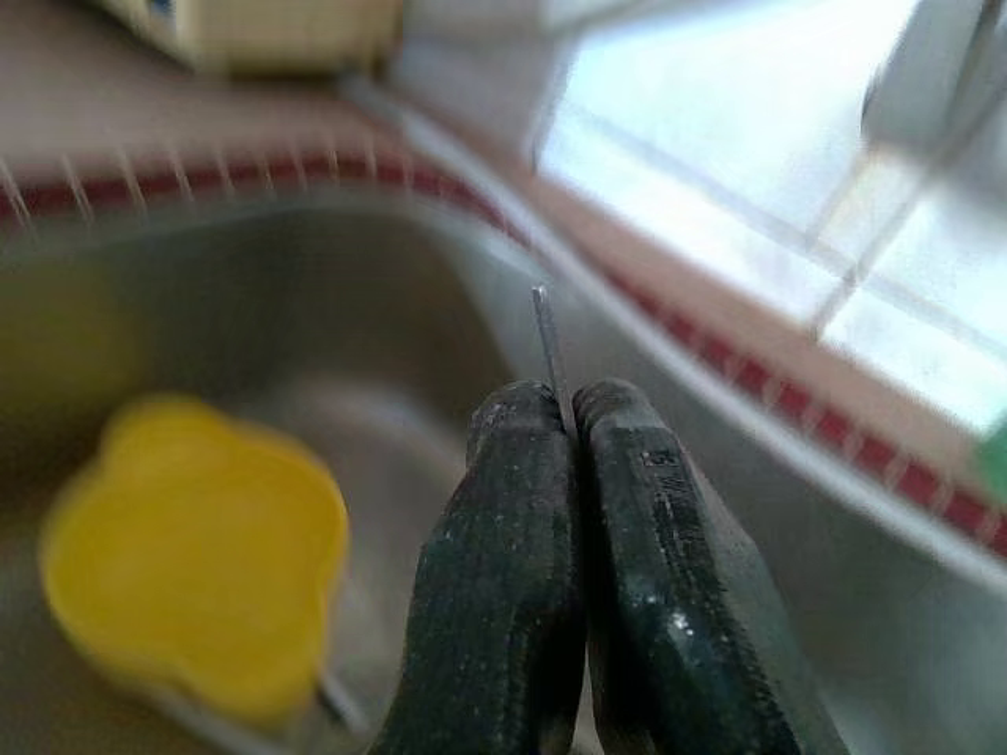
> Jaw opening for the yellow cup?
10.9 cm
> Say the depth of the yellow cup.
23.8 cm
